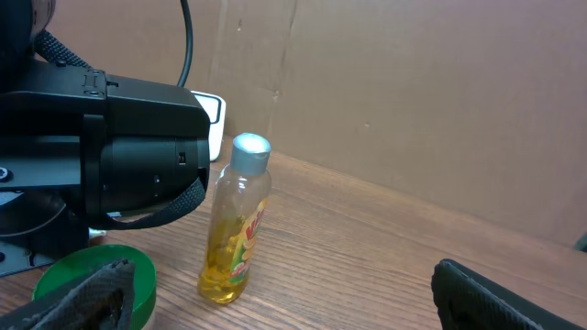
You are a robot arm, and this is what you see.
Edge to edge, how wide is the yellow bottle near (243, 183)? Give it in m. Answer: Approximately 0.042 metres.
